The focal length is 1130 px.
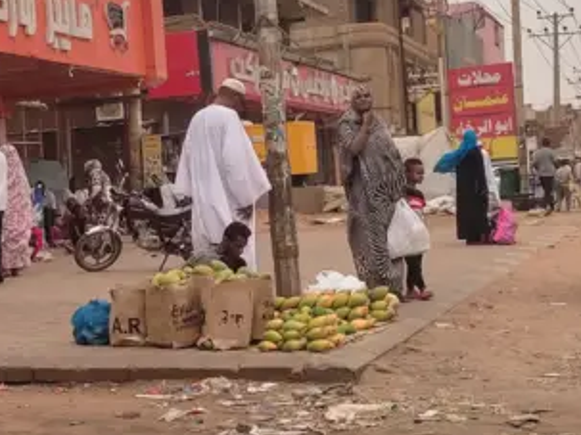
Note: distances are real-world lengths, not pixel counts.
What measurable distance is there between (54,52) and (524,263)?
21.8 feet

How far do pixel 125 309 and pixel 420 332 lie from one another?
2281 millimetres

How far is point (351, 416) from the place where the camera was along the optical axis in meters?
5.60

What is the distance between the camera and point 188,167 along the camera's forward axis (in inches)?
328

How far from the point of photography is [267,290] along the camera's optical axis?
7294 mm

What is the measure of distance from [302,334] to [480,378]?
1.13m

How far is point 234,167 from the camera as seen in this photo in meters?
8.23

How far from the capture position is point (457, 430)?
208 inches

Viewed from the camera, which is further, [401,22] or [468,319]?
[401,22]

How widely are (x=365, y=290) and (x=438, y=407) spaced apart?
2.70 meters

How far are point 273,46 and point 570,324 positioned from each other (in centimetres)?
321

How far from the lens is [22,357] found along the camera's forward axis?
704 centimetres

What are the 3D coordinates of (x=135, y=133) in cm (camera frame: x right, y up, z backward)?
(-280, 153, -2032)

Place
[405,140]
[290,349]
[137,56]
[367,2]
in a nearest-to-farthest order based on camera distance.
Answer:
[290,349] → [137,56] → [405,140] → [367,2]

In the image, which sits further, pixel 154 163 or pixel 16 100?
pixel 154 163

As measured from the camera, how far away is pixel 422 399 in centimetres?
610

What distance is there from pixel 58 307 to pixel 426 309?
127 inches

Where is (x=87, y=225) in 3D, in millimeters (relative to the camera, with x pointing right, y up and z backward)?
(-2850, -103, -15717)

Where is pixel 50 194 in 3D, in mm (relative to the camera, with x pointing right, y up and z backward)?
(-3944, 387, -18404)

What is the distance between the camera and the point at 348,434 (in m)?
5.25

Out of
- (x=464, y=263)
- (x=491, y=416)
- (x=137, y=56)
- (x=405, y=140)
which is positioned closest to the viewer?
(x=491, y=416)

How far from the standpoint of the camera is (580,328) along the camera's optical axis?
8.96 meters

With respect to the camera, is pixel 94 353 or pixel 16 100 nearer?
pixel 94 353
